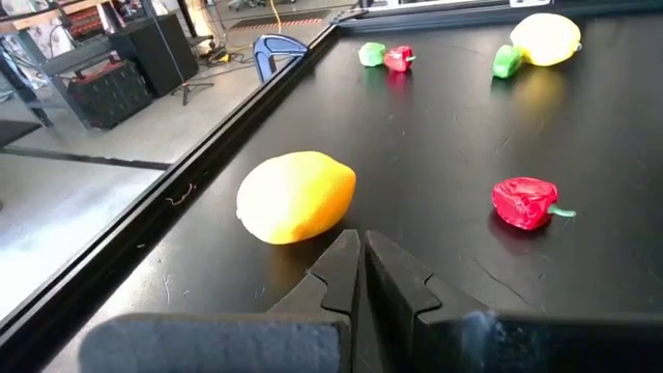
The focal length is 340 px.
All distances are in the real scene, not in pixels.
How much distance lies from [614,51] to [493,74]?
13.1 cm

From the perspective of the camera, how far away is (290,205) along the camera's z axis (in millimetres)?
203

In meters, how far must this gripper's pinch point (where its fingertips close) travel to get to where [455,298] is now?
0.048

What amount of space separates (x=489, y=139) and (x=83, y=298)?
1.081 ft

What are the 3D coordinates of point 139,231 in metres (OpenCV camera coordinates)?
(-0.154, 0.033, 0.264)

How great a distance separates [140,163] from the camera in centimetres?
214.2

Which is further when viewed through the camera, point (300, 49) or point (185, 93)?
point (185, 93)

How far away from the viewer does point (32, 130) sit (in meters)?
2.951

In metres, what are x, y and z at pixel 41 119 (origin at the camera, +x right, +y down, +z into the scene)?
(-2.681, -0.642, 3.052)

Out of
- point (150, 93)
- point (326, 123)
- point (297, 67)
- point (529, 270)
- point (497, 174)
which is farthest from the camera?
point (150, 93)

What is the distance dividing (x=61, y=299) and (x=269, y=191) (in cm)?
15.7

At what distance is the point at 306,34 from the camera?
11.000ft

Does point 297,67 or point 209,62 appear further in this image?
point 209,62

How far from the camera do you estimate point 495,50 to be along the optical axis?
42.5cm

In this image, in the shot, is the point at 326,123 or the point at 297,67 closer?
the point at 326,123

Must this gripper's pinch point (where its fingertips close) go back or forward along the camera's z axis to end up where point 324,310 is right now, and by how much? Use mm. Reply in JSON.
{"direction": "back", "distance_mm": 51}

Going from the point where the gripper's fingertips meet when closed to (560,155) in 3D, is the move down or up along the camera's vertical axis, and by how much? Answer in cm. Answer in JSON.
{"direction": "up", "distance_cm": 4.5}

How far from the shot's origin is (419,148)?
11.52 inches

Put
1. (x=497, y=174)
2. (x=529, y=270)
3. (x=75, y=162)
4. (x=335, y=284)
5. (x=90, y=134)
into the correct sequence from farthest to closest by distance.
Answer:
1. (x=90, y=134)
2. (x=75, y=162)
3. (x=497, y=174)
4. (x=529, y=270)
5. (x=335, y=284)

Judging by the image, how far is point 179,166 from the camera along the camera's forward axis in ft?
1.037

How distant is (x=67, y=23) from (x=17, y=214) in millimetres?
1890

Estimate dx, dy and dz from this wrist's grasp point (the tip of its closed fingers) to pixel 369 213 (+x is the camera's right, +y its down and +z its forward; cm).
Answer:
(1.6, -0.1, 13.3)

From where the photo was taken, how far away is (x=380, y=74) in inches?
16.98

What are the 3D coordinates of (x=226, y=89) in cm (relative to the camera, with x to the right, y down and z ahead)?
(-92.7, -86.3, 289.1)

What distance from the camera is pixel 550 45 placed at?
0.348 m

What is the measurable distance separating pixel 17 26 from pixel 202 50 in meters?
1.575

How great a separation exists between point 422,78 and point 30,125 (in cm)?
380.3
